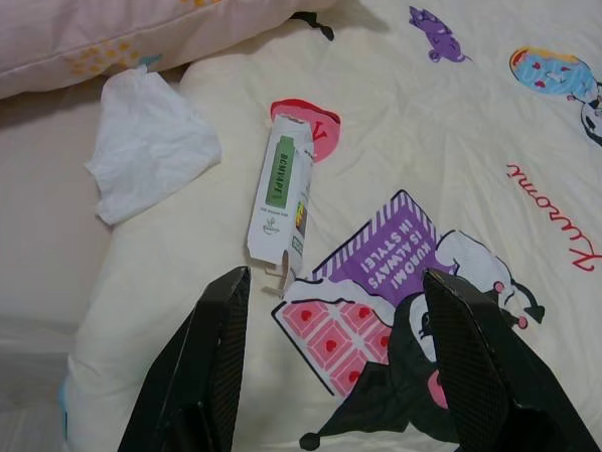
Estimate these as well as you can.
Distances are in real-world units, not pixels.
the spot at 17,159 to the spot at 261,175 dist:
0.21 m
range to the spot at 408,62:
0.48 m
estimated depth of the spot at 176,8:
0.32 m
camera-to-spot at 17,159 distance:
0.33 m
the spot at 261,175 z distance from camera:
0.32 m
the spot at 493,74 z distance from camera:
0.54 m
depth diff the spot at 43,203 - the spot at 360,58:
-0.12 m
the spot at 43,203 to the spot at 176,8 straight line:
0.19 m
